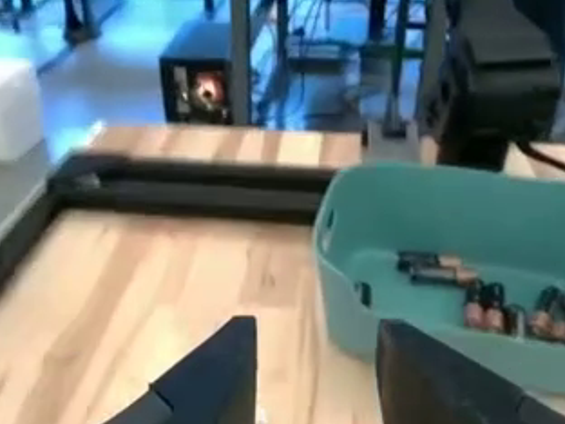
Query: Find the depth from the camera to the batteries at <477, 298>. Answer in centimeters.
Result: Approximately 41.7 cm
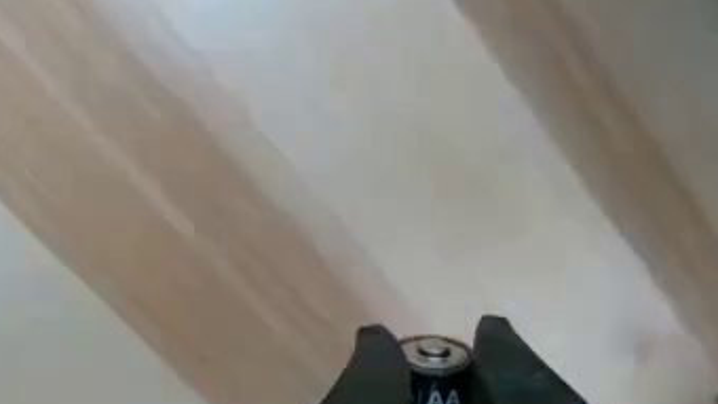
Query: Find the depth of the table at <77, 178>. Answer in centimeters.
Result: Approximately 12.7 cm
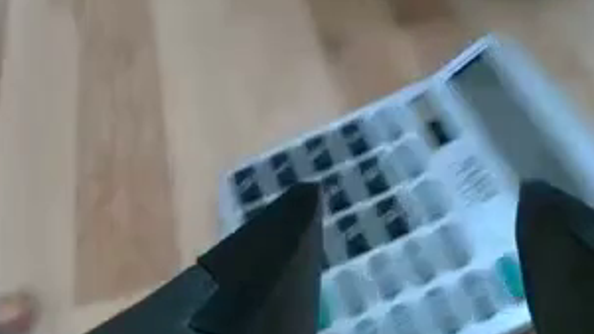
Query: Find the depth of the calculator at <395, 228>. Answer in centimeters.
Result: Approximately 24.9 cm
